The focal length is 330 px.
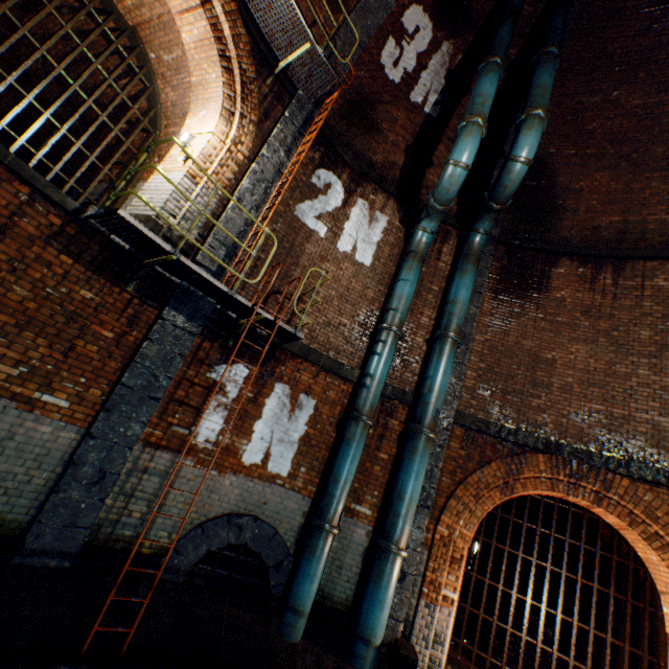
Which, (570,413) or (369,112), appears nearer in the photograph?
(570,413)

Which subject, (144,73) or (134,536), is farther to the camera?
(144,73)

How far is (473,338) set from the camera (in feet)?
25.5

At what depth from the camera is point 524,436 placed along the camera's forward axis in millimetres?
6891

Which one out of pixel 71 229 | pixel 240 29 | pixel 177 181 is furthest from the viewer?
pixel 240 29

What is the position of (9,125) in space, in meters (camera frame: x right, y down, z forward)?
(-10.35, -6.65, 10.66)

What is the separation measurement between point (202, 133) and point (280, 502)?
706cm

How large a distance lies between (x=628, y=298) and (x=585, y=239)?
6.14ft

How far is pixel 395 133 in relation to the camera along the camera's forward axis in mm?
9070

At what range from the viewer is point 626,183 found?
8.55 m

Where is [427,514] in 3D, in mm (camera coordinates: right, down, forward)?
(1788, 3485, 6465)

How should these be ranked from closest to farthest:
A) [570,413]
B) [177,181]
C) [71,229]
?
1. [71,229]
2. [177,181]
3. [570,413]

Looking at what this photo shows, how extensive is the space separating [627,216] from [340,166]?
727 centimetres

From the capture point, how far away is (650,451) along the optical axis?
6.18 m

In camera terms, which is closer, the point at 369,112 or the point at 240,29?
the point at 240,29

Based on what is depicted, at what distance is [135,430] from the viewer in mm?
5105

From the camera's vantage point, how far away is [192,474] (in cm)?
574

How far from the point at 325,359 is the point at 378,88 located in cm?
730

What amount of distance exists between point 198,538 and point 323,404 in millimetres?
3146

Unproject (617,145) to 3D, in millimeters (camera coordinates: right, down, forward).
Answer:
(7430, -4958, 8789)

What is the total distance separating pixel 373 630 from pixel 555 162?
11707mm

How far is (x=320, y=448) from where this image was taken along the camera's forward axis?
6.75m

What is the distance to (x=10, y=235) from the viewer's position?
4078 mm
